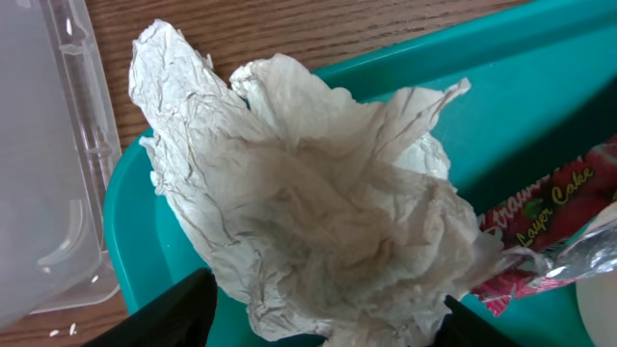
Q: the red snack wrapper @ 536,220 less than 4.7 centimetres from the end effector fingertips
Answer in JSON.
A: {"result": false}
